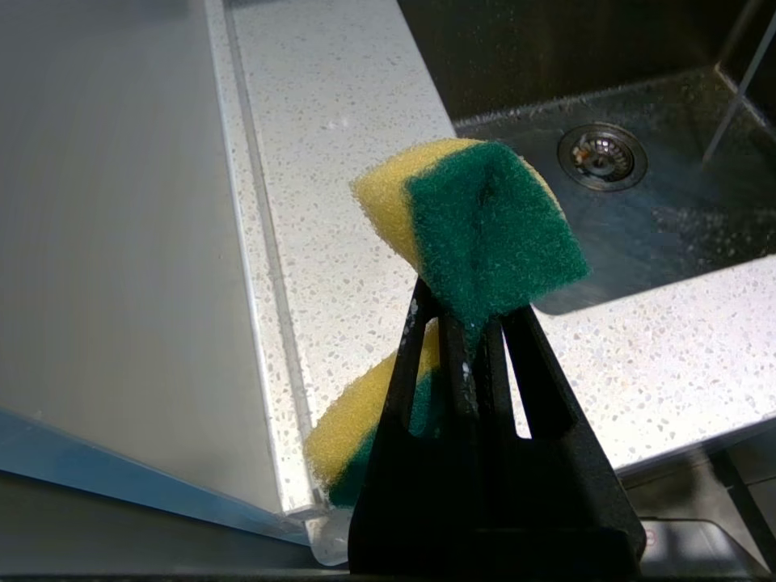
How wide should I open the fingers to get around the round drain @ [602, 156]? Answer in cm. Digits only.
11.4

